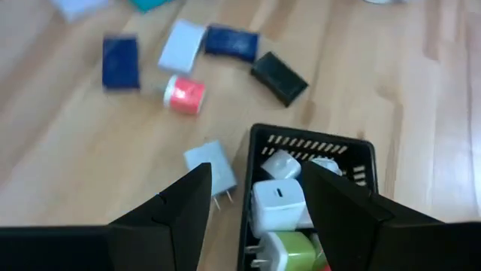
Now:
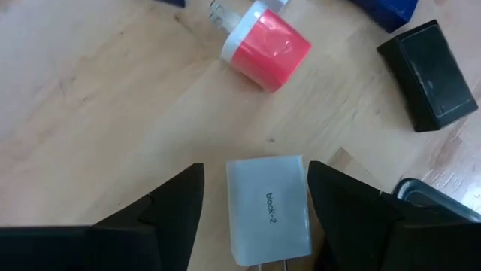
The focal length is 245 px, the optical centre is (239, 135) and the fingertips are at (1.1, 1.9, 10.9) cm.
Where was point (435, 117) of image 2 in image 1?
[286, 97]
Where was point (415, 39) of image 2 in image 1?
[262, 63]
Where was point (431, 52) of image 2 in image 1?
[273, 66]
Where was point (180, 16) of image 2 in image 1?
[140, 97]
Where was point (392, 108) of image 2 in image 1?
[268, 100]
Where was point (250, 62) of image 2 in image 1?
[178, 104]
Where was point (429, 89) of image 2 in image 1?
[279, 84]
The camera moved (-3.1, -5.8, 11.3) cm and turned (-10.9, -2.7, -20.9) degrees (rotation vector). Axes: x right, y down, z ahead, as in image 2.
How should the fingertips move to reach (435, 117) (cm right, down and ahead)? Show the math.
Same point in image 1: (286, 97)
Lens distortion: small
With the camera's turn undone = (286, 97) rotated by (10.9, 2.7, 20.9) degrees = (320, 71)
Disparity in x = 320 - 435 = -115 px
Pixels from centre = 320 - 239 = 81 px
Depth = (focal length × move right - pixels from centre × move ahead) / disparity = (245 × (-3.1) - 81 × 11.3) / (-115) = (-759.5 - 915.3) / (-115) = -1674.8 / (-115) = 14.6 cm
Right of the camera = (x - centre x) × depth / focal length = (435 - 239) × 14.6 / 245 = 11.7 cm
Down from the camera = (y - centre y) × depth / focal length = (117 - 135) × 14.6 / 245 = -1.1 cm
From the fingertips = (right, down, depth) - fingertips = (11.7, -1.1, 14.6) - (1.1, 1.9, 10.9) = (10.6, -3.0, 3.7) cm
Is that point where the fingertips would close? no
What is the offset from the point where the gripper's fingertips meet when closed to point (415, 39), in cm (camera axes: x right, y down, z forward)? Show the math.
Same point in image 1: (262, 63)
Lens distortion: small
With the camera's turn undone = (262, 63) rotated by (10.9, 2.7, 20.9) degrees = (311, 26)
Disparity in x = 311 - 415 = -104 px
Pixels from centre = 311 - 239 = 72 px
Depth = (focal length × move right - pixels from centre × move ahead) / disparity = (245 × (-3.1) - 72 × 11.3) / (-104) = (-759.5 - 813.6) / (-104) = -1573.1 / (-104) = 15.1 cm
Right of the camera ≈ 11.0 cm
Down from the camera ≈ -6.0 cm
From the fingertips = (right, down, depth) - fingertips = (11.0, -6.0, 15.1) - (1.1, 1.9, 10.9) = (9.9, -7.9, 4.2) cm
Is that point where the fingertips would close? no
